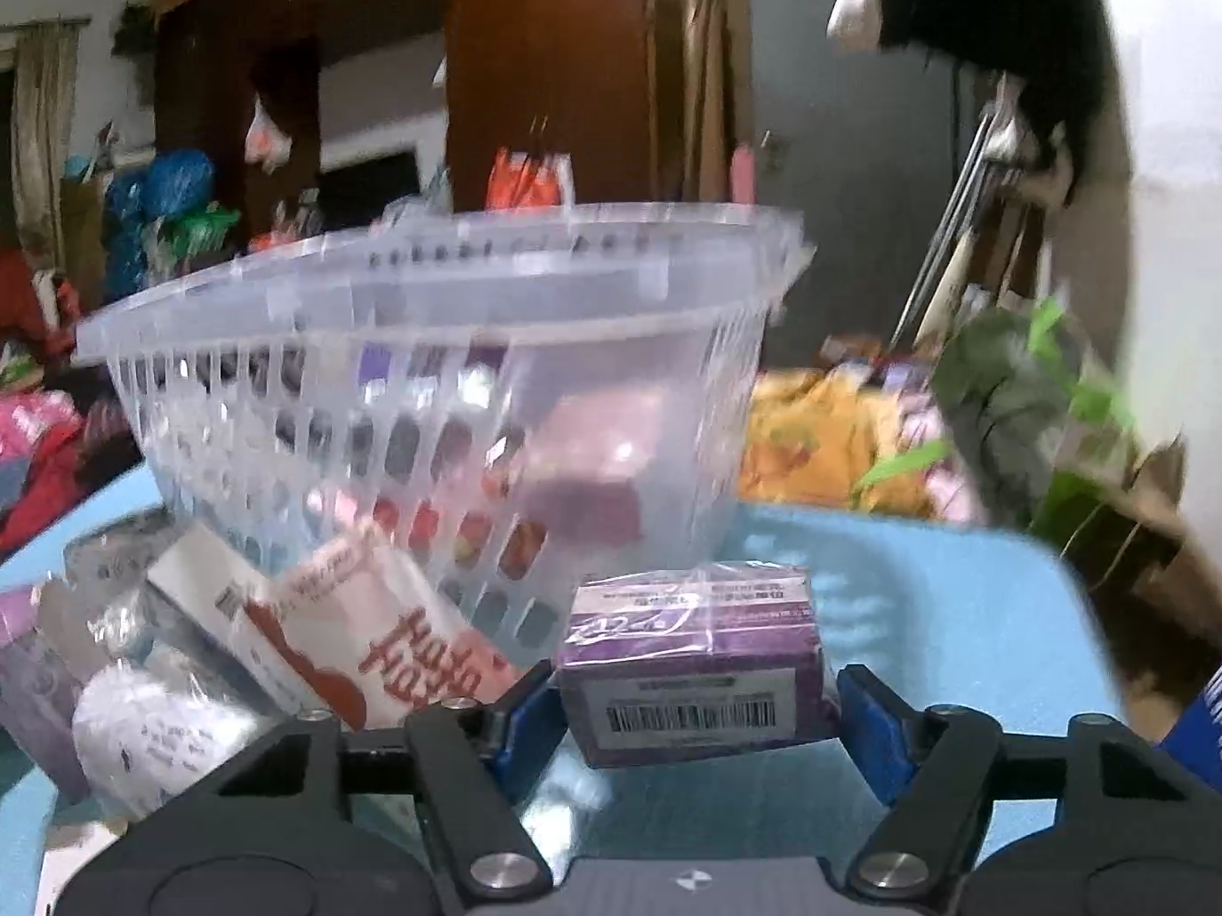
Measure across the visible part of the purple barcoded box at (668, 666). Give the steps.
True size ≈ 4.8 cm
Endpoints: (559, 682), (820, 644)
Size in pixels = sqrt((820 - 559)^2 + (682 - 644)^2) = 264 px
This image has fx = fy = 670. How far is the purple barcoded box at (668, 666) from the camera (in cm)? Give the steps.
Distance from the camera = focal length * true size / size in pixels = 670 * 4.8 / 264 = 12.2 cm
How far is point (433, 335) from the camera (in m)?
0.139
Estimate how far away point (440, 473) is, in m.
0.167
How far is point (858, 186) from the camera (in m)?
2.241
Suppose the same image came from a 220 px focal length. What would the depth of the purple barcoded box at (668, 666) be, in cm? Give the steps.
Distance from the camera = focal length * true size / size in pixels = 220 * 4.8 / 264 = 4.0 cm
